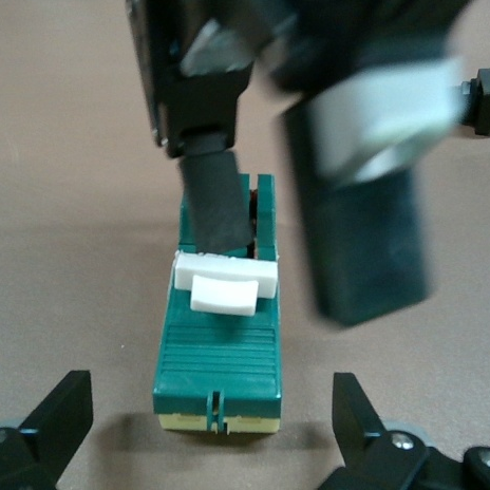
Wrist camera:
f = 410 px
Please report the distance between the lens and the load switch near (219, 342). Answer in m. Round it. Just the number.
0.14
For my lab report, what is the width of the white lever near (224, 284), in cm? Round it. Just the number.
1
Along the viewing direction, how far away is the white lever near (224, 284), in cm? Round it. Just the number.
14
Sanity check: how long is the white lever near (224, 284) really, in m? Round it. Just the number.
0.02
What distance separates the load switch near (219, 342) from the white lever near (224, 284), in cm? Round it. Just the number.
2
